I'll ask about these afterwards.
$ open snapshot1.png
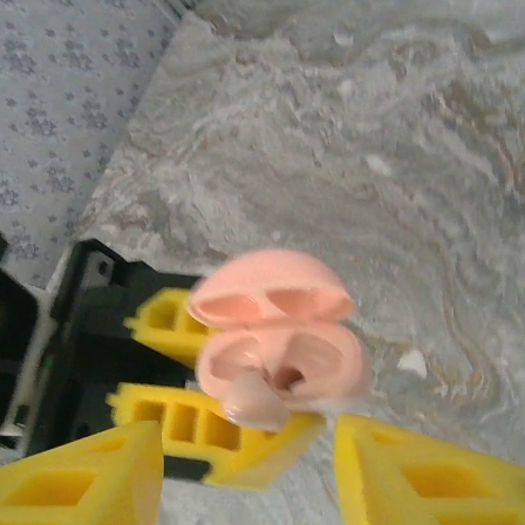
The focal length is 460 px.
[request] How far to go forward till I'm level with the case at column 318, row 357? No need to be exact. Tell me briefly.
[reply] It's 0.03 metres.
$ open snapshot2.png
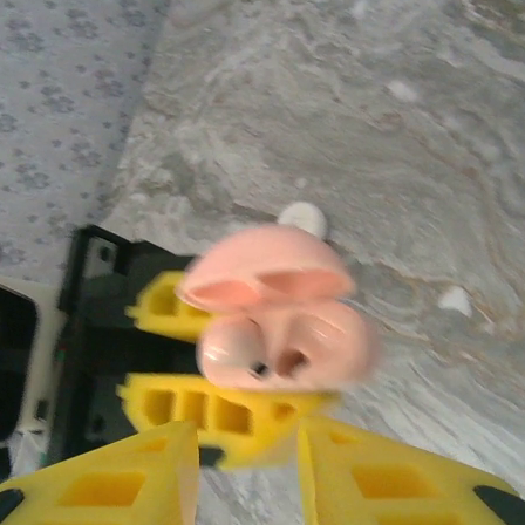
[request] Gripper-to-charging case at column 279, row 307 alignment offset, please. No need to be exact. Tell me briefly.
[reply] Adjust 0.01 metres to the right and 0.01 metres up.
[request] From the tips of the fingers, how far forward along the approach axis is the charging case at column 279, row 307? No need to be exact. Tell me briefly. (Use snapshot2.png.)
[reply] Around 0.03 metres to go.
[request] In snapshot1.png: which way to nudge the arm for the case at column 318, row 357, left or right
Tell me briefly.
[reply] Pretty sure it's right.
